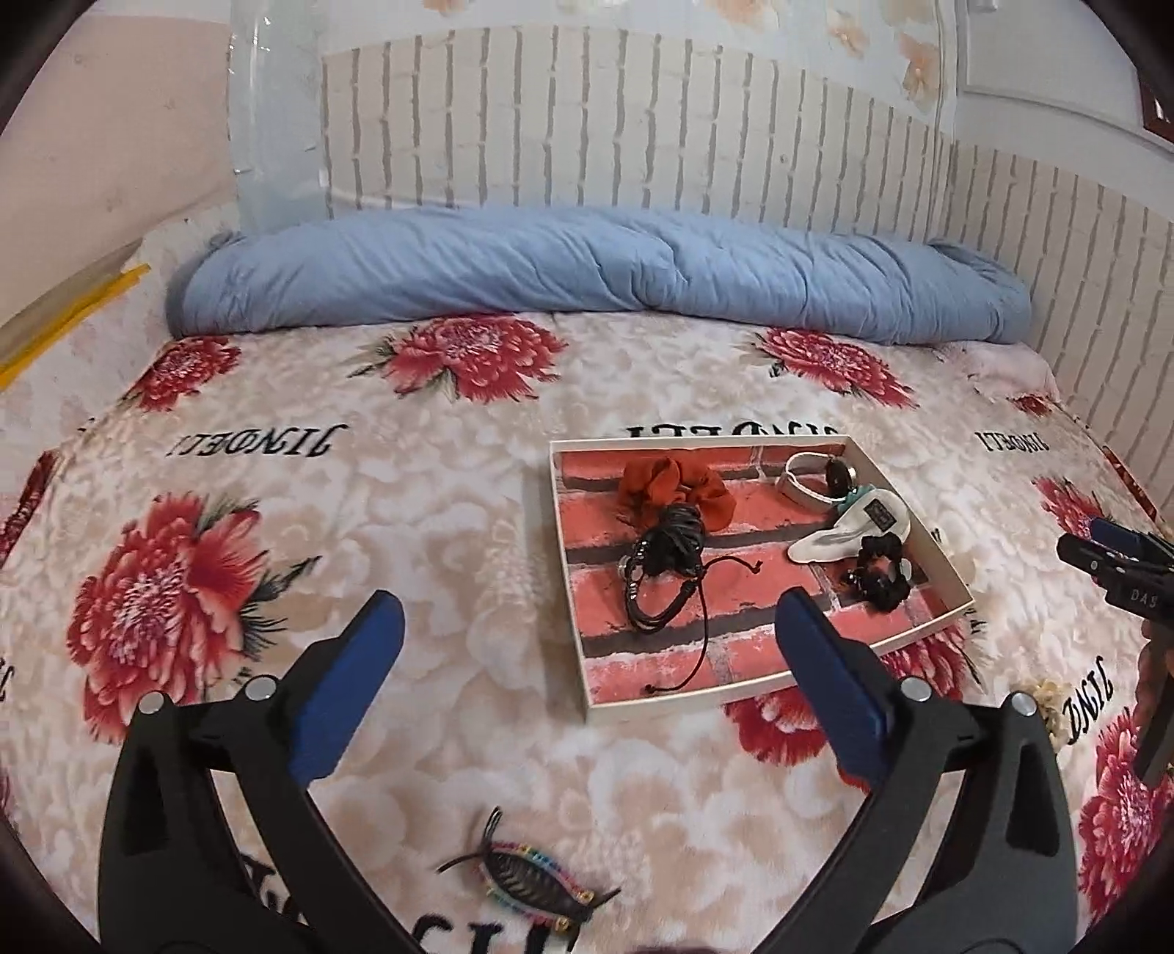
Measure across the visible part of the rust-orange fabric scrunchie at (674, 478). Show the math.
Physical size ~ 9.1 cm
Opposite edges: (619, 486), (731, 494)
Size in pixels = sqrt((731 - 619)**2 + (494 - 486)**2) = 112 px
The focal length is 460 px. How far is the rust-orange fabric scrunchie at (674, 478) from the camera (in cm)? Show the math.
Depth = focal length * physical size / size in pixels = 460 * 9.1 / 112 = 37.4 cm
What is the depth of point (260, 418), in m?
0.459
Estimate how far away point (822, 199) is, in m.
0.989
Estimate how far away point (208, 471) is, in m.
0.376
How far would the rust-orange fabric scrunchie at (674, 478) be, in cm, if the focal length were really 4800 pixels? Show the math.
Depth = focal length * physical size / size in pixels = 4800 * 9.1 / 112 = 390.0 cm
